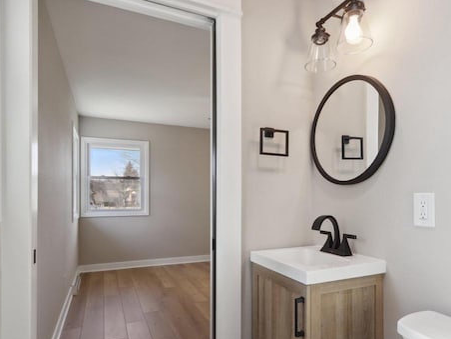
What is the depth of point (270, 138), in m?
1.57
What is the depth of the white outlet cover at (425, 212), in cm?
113.7
